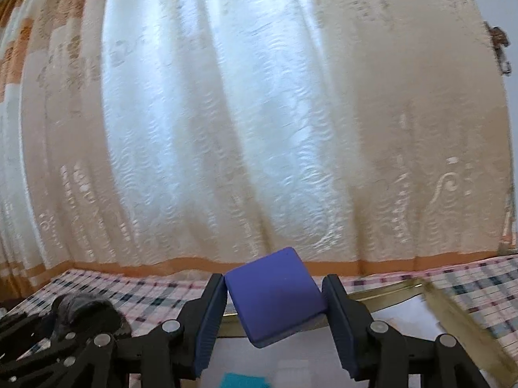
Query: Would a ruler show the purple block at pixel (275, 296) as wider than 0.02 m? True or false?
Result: true
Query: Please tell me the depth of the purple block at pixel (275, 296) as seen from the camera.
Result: about 0.105 m
